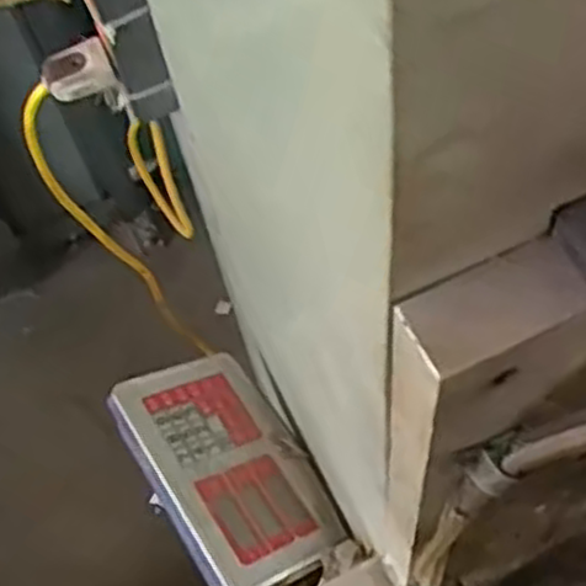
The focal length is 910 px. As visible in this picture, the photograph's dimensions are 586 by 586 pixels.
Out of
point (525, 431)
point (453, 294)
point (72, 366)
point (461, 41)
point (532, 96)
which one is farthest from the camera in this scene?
point (72, 366)

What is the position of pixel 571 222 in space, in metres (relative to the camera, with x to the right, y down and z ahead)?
(0.094, -0.024, 0.304)

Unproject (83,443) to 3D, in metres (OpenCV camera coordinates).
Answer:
(-0.312, 0.223, 1.391)

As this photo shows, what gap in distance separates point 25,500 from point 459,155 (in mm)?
1251

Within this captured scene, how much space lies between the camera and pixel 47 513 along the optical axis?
135.4 centimetres

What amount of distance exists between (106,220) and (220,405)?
78.6 cm

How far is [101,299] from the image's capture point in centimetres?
165.0

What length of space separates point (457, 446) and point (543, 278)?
10.1 centimetres

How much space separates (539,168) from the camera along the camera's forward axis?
0.28 metres

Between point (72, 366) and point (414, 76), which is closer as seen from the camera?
point (414, 76)

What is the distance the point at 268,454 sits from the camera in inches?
35.06

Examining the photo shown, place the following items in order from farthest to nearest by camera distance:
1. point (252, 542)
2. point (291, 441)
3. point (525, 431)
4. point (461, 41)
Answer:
1. point (291, 441)
2. point (252, 542)
3. point (525, 431)
4. point (461, 41)

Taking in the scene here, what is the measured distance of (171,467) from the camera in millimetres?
849

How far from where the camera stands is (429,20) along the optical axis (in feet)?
0.63

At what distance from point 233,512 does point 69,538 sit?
0.58 metres

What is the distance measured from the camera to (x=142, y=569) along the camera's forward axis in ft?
4.28

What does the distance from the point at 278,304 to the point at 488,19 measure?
65.3 cm

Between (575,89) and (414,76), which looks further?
(575,89)

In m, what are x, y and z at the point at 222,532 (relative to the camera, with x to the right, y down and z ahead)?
(-0.062, 0.209, 0.820)

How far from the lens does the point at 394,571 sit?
2.110 ft

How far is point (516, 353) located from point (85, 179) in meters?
1.39

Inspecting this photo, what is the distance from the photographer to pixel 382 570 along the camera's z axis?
0.65 m

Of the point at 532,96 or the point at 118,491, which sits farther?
the point at 118,491
